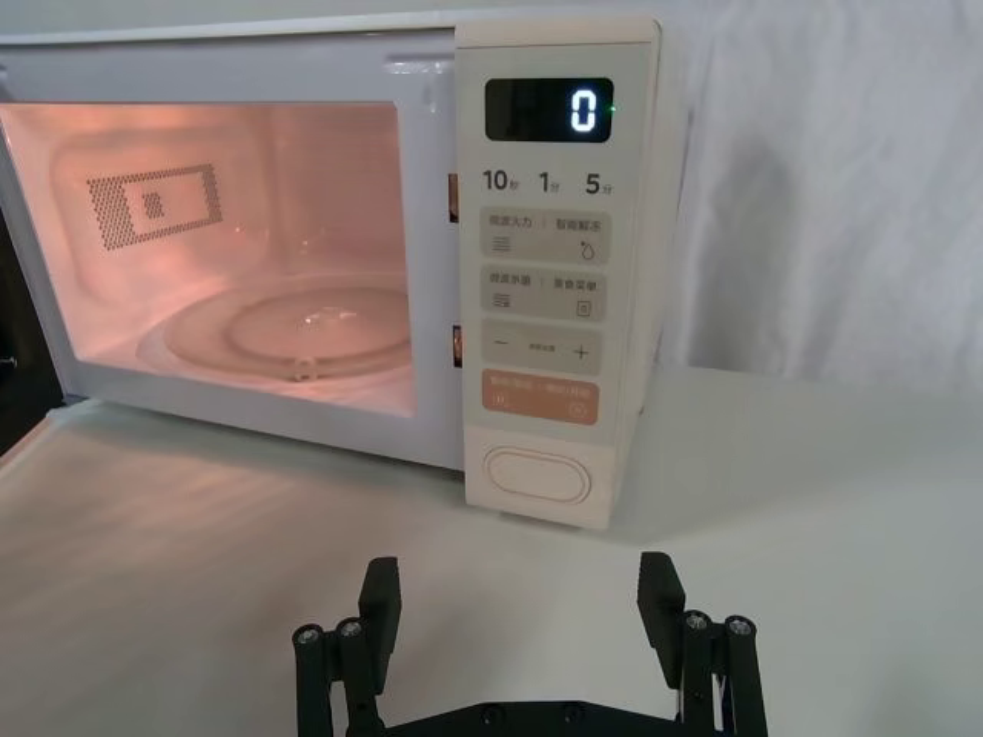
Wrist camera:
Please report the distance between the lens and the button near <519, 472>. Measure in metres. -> ~0.319 metres
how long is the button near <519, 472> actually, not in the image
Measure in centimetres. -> ~5.7 centimetres
